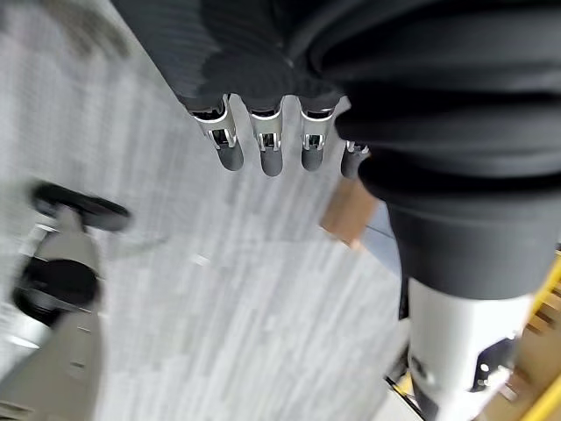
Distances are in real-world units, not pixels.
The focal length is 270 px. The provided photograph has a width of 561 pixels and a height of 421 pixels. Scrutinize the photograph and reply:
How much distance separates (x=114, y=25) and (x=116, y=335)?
2.115 feet

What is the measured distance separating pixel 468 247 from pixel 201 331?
2.900ft

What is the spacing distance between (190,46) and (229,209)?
615mm

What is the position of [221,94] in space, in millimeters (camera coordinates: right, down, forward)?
(-22, -44, 91)

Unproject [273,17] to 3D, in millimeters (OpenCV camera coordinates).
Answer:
(-3, -44, 57)

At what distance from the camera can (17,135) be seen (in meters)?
0.41

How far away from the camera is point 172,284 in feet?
2.26

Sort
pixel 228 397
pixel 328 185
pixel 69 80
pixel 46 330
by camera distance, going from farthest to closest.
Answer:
pixel 228 397 → pixel 328 185 → pixel 69 80 → pixel 46 330

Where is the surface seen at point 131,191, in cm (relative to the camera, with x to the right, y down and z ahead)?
(-30.0, -6.6, 53.1)

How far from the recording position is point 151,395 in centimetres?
84.9

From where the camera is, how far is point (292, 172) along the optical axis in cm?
72.3

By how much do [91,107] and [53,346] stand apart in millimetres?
366

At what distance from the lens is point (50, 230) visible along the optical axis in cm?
45.3

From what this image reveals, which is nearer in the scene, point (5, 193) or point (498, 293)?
point (498, 293)

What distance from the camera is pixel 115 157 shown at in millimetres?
489

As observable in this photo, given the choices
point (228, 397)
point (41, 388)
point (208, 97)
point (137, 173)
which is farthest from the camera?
point (228, 397)

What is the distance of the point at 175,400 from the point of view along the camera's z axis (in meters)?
0.93

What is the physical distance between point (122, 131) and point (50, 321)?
0.33m

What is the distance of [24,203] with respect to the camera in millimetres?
450

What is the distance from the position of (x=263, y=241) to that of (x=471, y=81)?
75.7 centimetres

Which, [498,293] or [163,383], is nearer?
[498,293]

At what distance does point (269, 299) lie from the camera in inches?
37.28

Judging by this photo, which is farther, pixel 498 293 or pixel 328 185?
pixel 328 185
